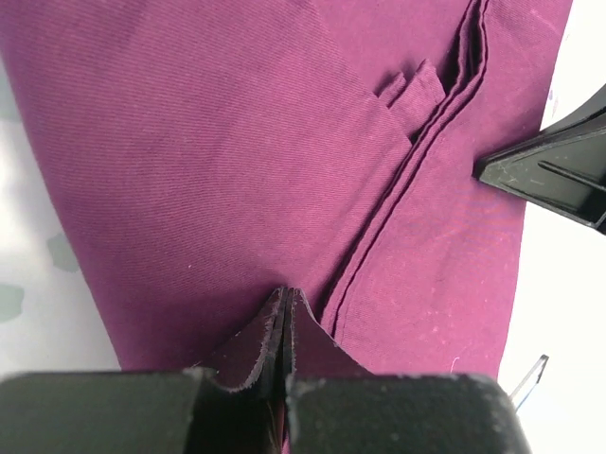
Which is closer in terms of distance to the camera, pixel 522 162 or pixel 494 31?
pixel 494 31

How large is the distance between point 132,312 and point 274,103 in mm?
74

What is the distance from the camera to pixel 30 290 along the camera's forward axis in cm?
9.0

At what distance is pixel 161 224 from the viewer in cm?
9.8

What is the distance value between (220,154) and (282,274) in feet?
0.17

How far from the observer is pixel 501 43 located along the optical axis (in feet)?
0.65

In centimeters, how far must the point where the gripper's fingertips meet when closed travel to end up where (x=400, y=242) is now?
6.9

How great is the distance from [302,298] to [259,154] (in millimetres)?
50

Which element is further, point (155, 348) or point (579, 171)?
point (579, 171)

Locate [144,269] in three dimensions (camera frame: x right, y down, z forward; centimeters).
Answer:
(-4.4, 1.0, 9.9)

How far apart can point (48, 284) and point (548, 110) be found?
336 mm

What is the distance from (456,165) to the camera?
20.7 cm

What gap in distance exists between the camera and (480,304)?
280mm

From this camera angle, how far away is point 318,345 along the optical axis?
8.7cm

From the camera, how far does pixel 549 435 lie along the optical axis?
847 millimetres

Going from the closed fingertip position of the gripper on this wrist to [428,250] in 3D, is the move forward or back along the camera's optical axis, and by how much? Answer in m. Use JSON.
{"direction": "forward", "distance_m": 0.062}

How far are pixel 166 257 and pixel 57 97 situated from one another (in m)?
0.04

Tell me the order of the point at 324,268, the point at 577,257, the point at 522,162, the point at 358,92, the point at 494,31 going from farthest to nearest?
1. the point at 577,257
2. the point at 522,162
3. the point at 494,31
4. the point at 324,268
5. the point at 358,92

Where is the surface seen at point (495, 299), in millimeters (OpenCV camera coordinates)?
(149, 56, 294)

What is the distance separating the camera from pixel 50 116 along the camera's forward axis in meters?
0.08

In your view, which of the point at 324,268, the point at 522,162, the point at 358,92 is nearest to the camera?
the point at 358,92

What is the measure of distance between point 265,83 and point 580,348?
2.985 ft

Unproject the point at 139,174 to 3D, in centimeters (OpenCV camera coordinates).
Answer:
(-4.2, -1.4, 9.1)

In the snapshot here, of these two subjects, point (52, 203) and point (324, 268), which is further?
point (324, 268)

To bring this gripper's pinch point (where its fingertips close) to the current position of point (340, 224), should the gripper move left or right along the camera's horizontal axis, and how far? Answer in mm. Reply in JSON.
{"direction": "right", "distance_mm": 21}

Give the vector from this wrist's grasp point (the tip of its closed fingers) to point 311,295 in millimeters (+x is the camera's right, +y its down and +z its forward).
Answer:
(9, 3, 8)

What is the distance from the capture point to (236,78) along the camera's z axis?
0.10m
